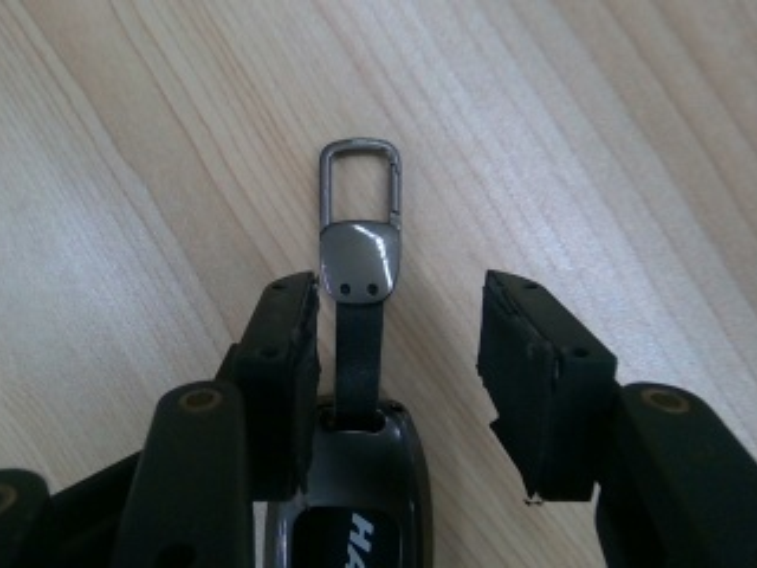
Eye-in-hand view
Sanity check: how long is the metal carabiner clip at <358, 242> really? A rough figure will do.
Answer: 4 cm
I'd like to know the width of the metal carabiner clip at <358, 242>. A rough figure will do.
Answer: 2 cm
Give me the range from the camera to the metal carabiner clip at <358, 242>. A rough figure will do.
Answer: 13 cm
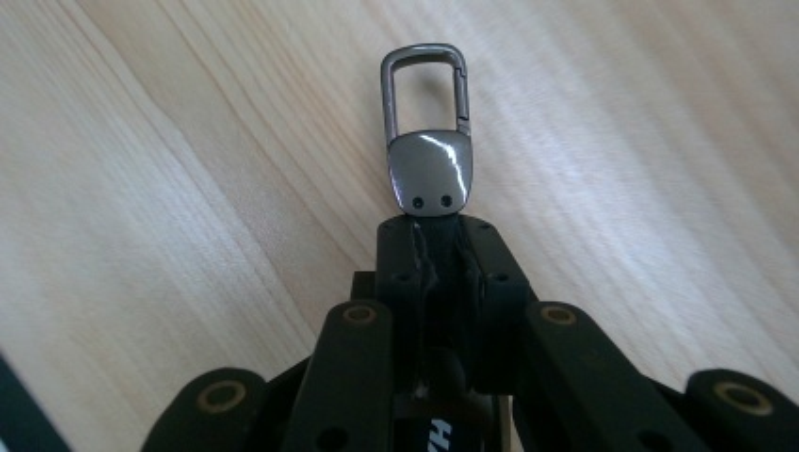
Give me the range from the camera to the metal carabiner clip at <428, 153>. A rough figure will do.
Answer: 9 cm
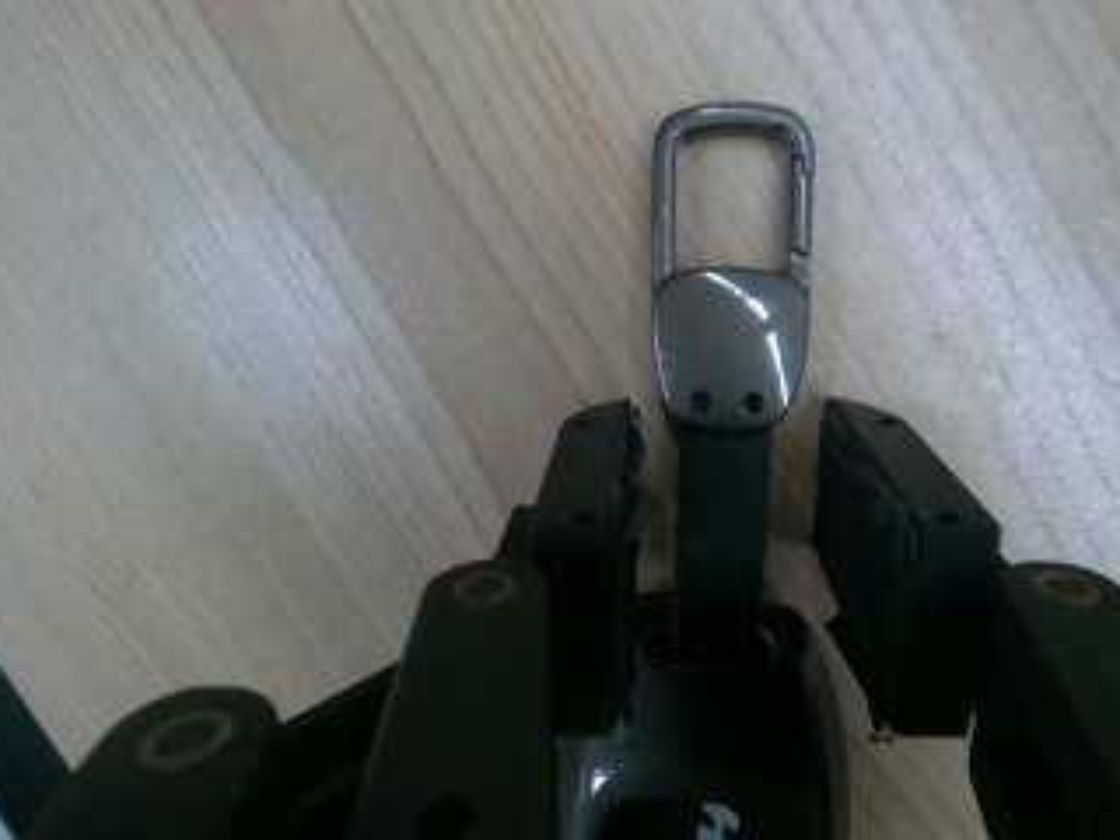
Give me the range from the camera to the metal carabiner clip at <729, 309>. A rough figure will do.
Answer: 9 cm
